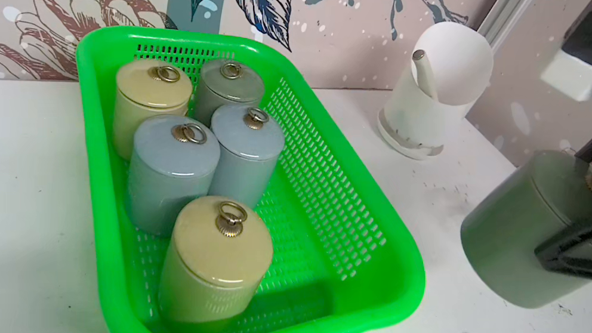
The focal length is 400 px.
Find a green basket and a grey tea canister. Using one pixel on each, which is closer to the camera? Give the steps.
Green basket: at (344, 283), depth ~ 40.1 cm
Grey tea canister: at (177, 148), depth ~ 35.9 cm
Compare the depths: 35.9 < 40.1
Answer: grey tea canister
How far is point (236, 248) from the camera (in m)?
0.298
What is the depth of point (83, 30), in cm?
54.0
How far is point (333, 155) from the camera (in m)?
0.438
